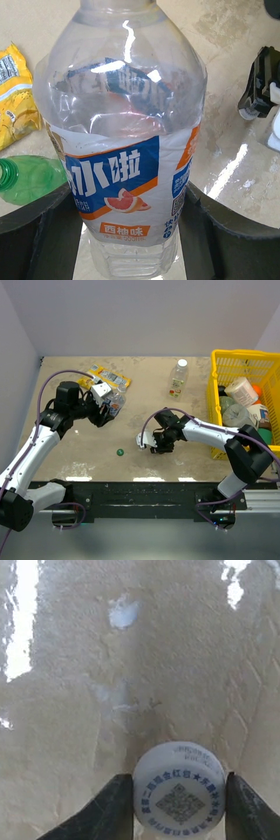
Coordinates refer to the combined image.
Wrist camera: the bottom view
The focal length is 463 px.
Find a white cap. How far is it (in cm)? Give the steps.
Pixel: (179, 801)
Endpoints: (179, 742), (179, 839)
Size in the image = 839 - 742 = 97 px
Physical size ≈ 3.0 cm
Depth = focal length · physical size / size in the image = 463 · 3.0 / 97 = 14.3 cm
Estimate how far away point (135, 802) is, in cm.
13.9
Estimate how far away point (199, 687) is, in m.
0.148
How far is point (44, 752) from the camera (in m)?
0.154
